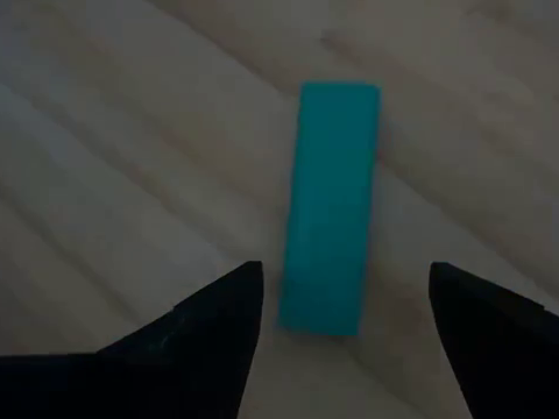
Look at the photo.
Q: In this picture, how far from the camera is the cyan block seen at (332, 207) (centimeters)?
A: It's roughly 12 cm from the lens.
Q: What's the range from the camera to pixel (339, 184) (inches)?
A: About 5 in.
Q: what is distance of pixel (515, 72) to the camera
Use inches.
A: Looks like 5 in.
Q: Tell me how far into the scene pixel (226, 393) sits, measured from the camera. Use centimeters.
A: Roughly 8 cm from the viewpoint.
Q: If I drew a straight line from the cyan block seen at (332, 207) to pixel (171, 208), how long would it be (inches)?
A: Roughly 2 in in a straight line.
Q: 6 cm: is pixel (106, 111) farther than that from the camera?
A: yes
